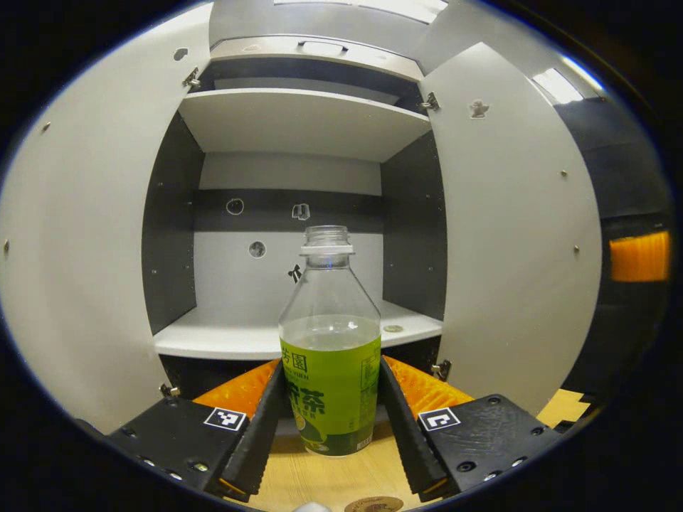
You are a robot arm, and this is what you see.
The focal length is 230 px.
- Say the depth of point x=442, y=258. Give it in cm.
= 38.9
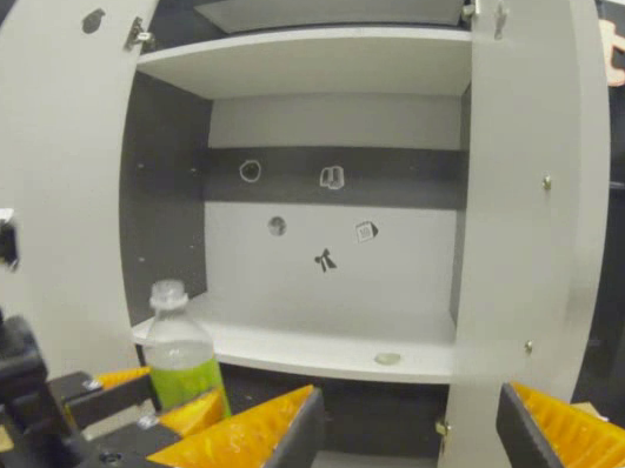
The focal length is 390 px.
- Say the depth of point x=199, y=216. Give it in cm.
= 73.3
